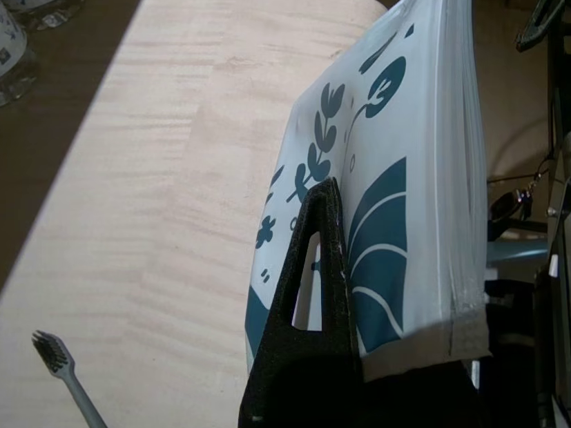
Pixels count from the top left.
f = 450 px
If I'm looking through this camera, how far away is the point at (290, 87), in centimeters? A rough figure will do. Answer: It's 32 cm away.
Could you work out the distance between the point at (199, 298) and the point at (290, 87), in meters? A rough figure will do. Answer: Around 0.16 m, point to point.
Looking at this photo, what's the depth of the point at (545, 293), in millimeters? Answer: I'd say 463 mm.
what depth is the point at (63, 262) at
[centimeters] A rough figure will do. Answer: It's 27 cm away.
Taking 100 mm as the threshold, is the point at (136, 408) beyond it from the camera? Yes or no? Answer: yes
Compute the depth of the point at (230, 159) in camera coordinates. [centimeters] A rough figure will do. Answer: Close to 29 cm.
